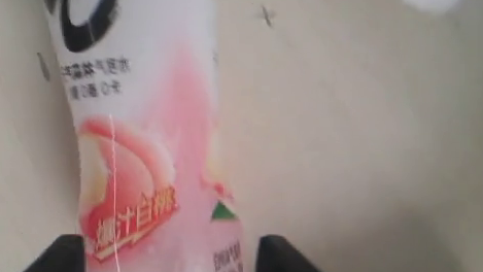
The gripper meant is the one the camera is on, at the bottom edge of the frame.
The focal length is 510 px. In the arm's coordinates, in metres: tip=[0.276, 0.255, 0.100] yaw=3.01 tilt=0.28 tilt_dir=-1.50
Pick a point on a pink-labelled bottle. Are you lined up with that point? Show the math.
Pink-labelled bottle: pixel (139, 163)
Spot straight below the gripper: (174, 209)
Error right in the image: about -0.012 m
Error up in the image: about 0.016 m
Image right, in the arm's axes = (cos(yaw), sin(yaw)) = (cos(3.01), sin(3.01)) = (-0.991, 0.131)
Image up, in the arm's axes = (-sin(yaw), cos(yaw)) = (-0.131, -0.991)
Move = error right * image right + error up * image up = -0.012 * (-0.991, 0.131) + 0.016 * (-0.131, -0.991) = (0.010, -0.017) m
New position = tip + move = (0.276, 0.255) + (0.010, -0.017) = (0.286, 0.238) m
Length of the move = sqrt(0.010^2 + (-0.017)^2) = 0.01972 m
Lined up (within 0.02 m)? 0.01972 < 0.02, so yes
